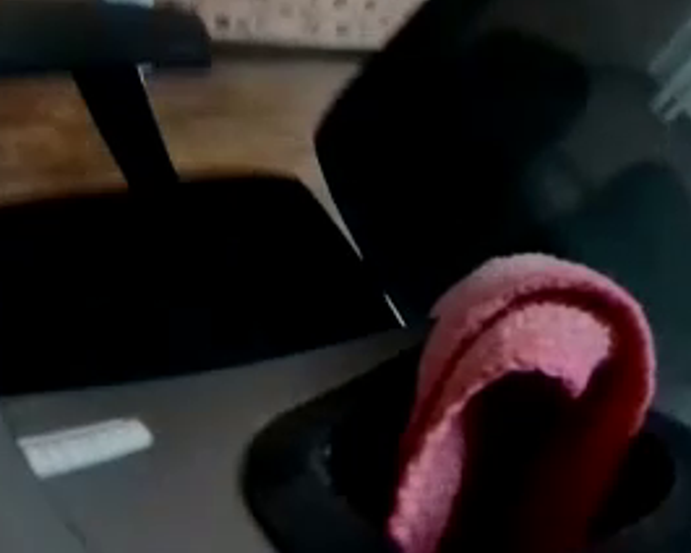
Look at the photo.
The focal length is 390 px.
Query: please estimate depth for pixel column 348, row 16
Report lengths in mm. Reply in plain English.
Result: Pixel column 348, row 16 is at a depth of 1166 millimetres.
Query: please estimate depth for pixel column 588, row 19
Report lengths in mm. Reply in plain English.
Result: Pixel column 588, row 19 is at a depth of 221 millimetres.
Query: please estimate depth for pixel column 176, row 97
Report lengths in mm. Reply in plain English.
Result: Pixel column 176, row 97 is at a depth of 1149 millimetres.
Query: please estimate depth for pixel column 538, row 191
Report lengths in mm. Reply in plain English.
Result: Pixel column 538, row 191 is at a depth of 280 millimetres.
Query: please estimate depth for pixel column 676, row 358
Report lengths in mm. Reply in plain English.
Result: Pixel column 676, row 358 is at a depth of 226 millimetres.
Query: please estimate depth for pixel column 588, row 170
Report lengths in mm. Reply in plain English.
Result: Pixel column 588, row 170 is at a depth of 247 millimetres.
